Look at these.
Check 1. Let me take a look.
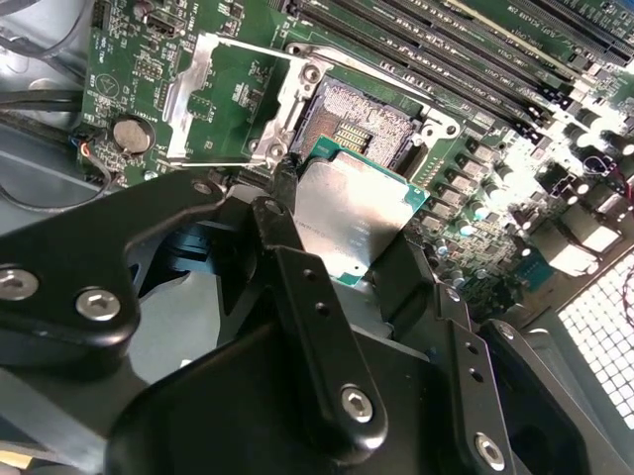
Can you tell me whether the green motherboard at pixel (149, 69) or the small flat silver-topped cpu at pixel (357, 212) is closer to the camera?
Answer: the small flat silver-topped cpu
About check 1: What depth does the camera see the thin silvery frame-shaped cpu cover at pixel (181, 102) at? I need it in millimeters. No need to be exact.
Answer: ~212 millimeters
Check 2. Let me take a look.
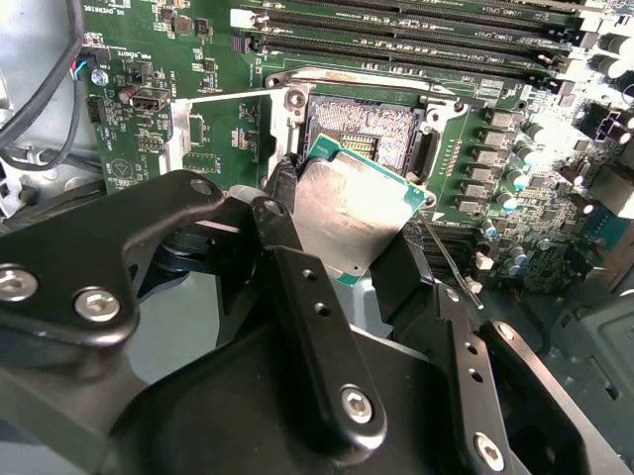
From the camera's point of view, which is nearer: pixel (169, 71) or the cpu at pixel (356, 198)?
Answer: the cpu at pixel (356, 198)
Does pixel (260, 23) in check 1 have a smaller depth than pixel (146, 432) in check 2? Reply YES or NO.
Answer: NO
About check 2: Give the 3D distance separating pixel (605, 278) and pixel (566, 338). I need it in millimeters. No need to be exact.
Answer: ~44 millimeters
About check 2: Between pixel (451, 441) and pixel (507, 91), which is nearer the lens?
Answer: pixel (451, 441)
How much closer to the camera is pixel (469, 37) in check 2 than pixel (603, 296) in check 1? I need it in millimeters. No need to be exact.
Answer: 45 millimeters
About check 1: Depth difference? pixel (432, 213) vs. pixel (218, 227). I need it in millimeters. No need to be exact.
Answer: ~138 millimeters
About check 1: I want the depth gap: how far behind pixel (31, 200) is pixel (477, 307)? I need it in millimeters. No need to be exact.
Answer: ~86 millimeters
